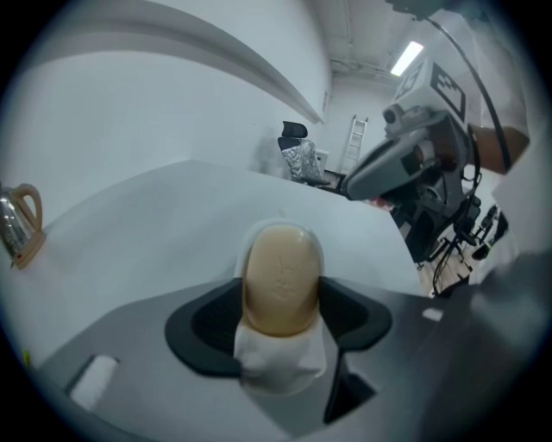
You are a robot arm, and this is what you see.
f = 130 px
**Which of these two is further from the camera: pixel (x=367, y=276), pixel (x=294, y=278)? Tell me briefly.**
Comparing how far pixel (x=367, y=276) and pixel (x=294, y=278) are from the camera, the farther is pixel (x=367, y=276).

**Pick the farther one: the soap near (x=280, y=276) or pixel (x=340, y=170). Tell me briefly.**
Looking at the soap near (x=280, y=276) and pixel (x=340, y=170), the one further back is pixel (x=340, y=170).

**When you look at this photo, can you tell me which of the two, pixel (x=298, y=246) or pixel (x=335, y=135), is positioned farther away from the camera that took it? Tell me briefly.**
Of pixel (x=298, y=246) and pixel (x=335, y=135), the one with the larger depth is pixel (x=335, y=135).

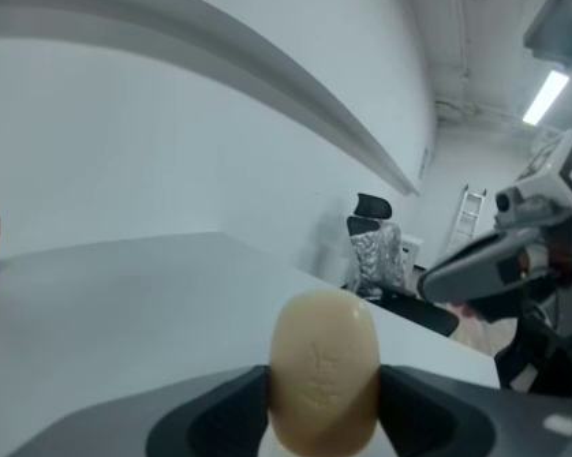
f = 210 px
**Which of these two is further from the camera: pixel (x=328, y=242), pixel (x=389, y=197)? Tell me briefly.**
Comparing how far pixel (x=328, y=242) and pixel (x=389, y=197) are from the camera, the farther is pixel (x=389, y=197).

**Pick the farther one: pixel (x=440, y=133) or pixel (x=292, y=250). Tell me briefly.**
Looking at pixel (x=440, y=133) and pixel (x=292, y=250), the one further back is pixel (x=440, y=133).

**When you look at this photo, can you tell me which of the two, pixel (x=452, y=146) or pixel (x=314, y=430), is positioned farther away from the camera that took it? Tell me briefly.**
Of pixel (x=452, y=146) and pixel (x=314, y=430), the one with the larger depth is pixel (x=452, y=146).

